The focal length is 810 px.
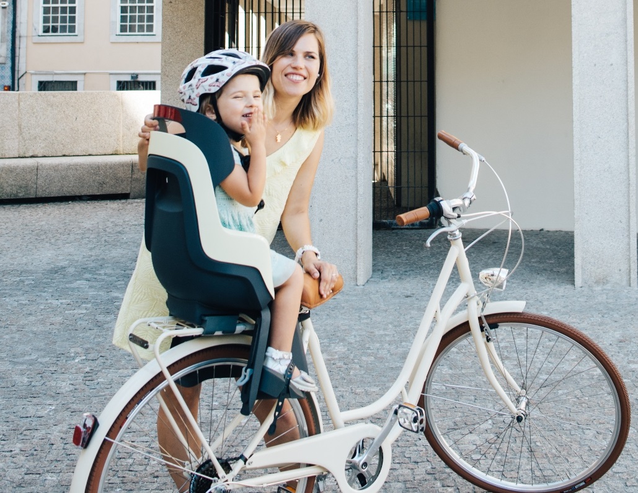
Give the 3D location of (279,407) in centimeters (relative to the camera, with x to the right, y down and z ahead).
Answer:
(-12, 50, 251)

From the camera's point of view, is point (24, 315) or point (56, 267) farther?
point (56, 267)

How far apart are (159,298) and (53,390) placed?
6.74ft

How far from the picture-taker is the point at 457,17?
33.1ft

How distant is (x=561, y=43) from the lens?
383 inches

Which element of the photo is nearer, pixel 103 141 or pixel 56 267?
pixel 56 267

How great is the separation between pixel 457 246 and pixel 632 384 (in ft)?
6.67

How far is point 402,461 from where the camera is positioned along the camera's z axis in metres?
3.42

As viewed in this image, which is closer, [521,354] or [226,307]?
[226,307]

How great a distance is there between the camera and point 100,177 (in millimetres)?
12812

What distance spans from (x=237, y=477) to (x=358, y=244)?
4.63 metres

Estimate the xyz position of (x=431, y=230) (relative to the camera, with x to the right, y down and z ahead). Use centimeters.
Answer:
(141, -20, 1013)

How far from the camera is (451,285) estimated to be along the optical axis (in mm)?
4199

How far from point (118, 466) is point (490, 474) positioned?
149cm

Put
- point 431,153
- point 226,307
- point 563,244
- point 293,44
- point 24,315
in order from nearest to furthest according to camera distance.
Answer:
point 226,307 < point 293,44 < point 24,315 < point 563,244 < point 431,153

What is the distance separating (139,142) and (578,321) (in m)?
4.19

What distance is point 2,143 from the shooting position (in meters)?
12.8

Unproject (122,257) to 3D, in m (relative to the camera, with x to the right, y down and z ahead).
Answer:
(-1.99, 0.12, 8.18)

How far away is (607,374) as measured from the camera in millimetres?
2871

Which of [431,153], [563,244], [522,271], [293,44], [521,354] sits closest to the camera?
[293,44]

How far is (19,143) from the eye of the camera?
12969 millimetres

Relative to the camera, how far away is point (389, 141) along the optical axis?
35.7ft

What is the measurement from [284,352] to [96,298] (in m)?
4.44
